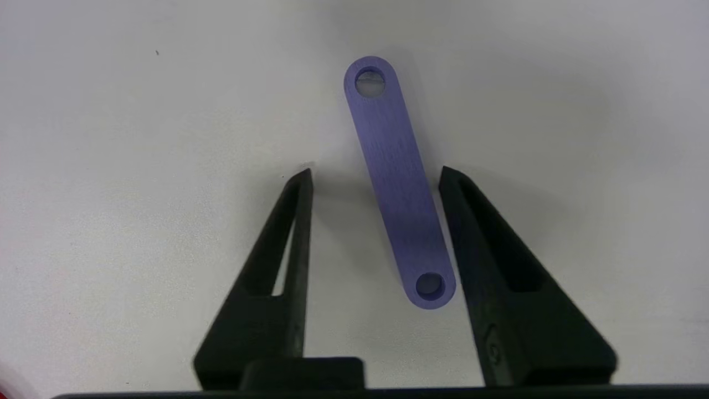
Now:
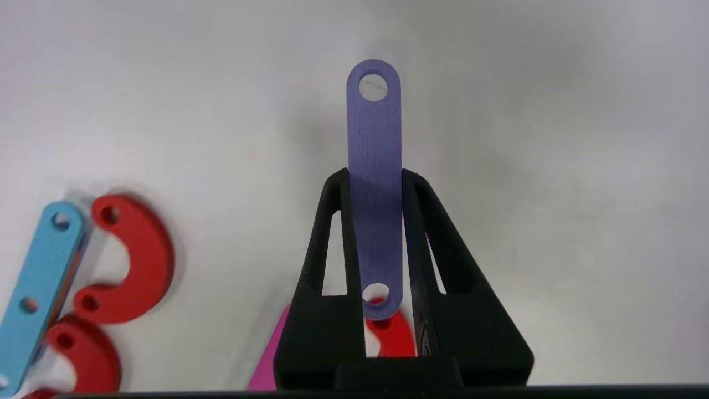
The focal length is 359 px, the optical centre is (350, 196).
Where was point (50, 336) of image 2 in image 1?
out of view
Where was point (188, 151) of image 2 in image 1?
[41, 300]
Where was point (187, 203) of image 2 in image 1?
[47, 369]
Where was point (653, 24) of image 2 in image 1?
[643, 72]
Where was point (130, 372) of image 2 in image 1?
out of view
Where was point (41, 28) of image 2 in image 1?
out of view
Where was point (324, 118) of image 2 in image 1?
[216, 240]
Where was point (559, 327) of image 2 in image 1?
out of view
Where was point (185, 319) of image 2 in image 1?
out of view
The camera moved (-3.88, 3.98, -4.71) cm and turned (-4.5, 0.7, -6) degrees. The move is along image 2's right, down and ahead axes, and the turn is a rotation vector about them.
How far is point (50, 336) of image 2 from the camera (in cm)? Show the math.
Same point in image 1: out of view, so can't triangulate
Estimated depth: about 18.9 cm
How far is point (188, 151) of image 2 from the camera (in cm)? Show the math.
Same point in image 1: (41, 300)
Lens distortion: small
Without the rotation = (41, 300) rotated by (4.5, -0.7, 6) degrees = (31, 238)
Shift in x = 31 - 188 = -157 px
Pixels from centre = 31 - 350 = -319 px
Depth = (focal length * move right - pixels from centre * move ahead) / shift = (359 * (-3.88) - (-319) * (-4.71)) / (-157) = (-1392.92 - 1502.49) / (-157) = -2895.41 / (-157) = 18.4 cm
